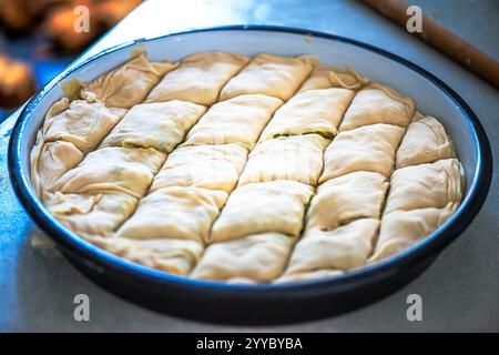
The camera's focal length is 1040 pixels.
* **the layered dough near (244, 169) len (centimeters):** 35
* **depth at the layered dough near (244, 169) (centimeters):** 84
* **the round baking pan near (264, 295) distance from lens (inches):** 27
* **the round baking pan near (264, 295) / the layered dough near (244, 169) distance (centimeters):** 17
